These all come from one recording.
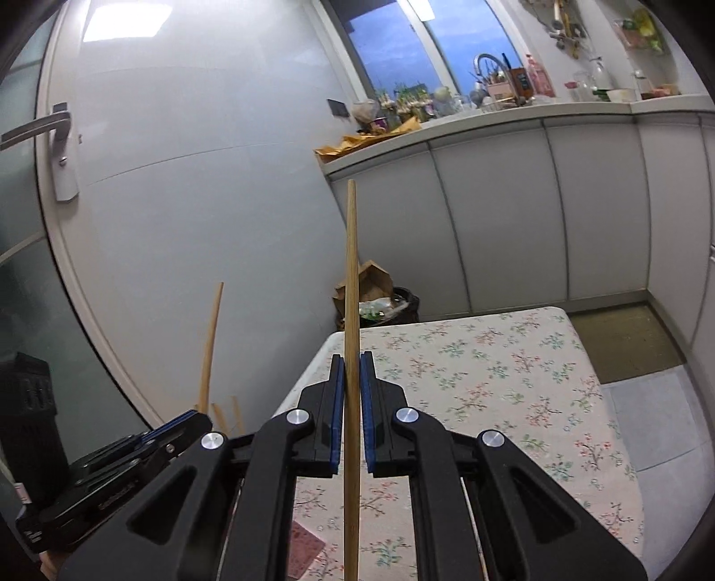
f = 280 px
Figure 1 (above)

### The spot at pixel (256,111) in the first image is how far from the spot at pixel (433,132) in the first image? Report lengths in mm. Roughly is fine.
565 mm.

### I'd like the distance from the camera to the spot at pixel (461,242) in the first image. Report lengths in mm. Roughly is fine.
895 mm.

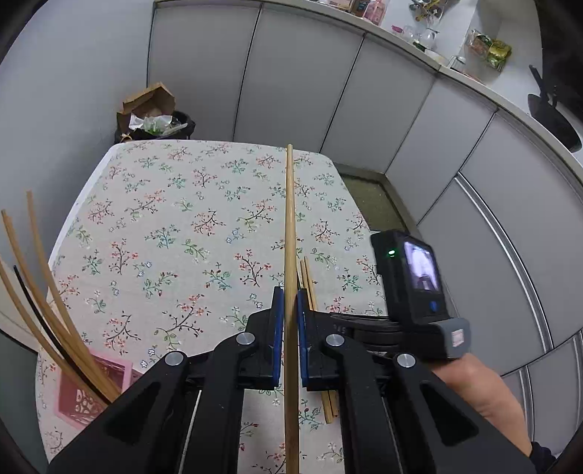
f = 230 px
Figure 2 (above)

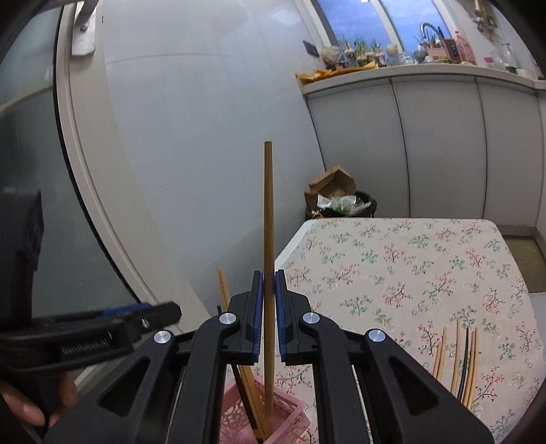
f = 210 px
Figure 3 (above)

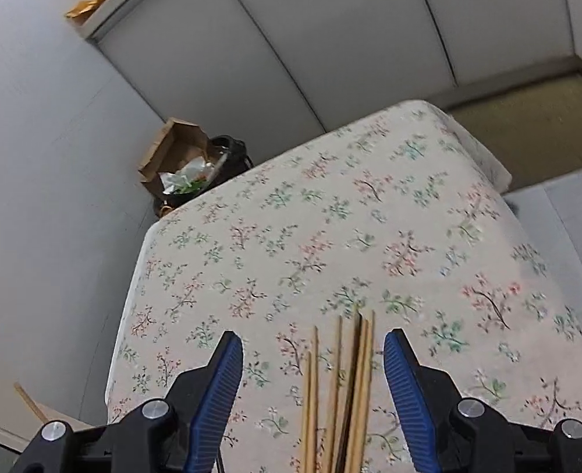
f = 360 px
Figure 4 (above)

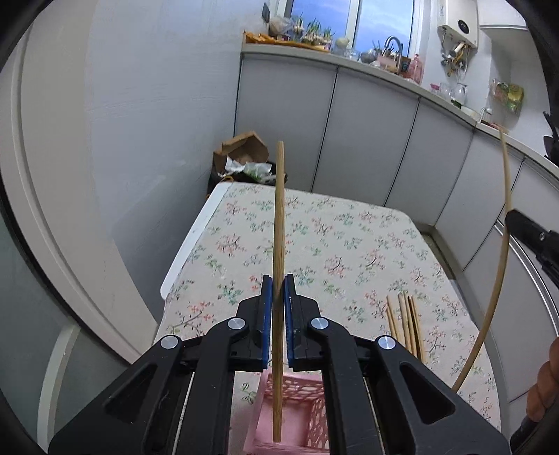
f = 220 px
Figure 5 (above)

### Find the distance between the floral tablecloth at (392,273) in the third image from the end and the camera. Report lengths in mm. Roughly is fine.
349 mm.

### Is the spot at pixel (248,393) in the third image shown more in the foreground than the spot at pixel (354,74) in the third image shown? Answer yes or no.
Yes.

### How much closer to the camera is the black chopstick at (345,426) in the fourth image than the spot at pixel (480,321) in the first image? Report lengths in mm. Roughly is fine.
275 mm.

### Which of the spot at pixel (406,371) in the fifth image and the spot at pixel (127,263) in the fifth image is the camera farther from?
The spot at pixel (127,263) in the fifth image.

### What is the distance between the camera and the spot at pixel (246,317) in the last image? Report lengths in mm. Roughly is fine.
89 mm.

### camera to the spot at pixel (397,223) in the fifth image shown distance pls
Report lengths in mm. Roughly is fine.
545 mm.

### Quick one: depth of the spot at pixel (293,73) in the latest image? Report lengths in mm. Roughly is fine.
714 mm.

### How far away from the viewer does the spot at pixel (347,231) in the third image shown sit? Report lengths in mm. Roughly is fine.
522 mm.

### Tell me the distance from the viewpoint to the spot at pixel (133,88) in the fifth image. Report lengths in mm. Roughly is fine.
246 mm.

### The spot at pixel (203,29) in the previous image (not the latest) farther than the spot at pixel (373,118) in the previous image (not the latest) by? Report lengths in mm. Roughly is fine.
259 mm.

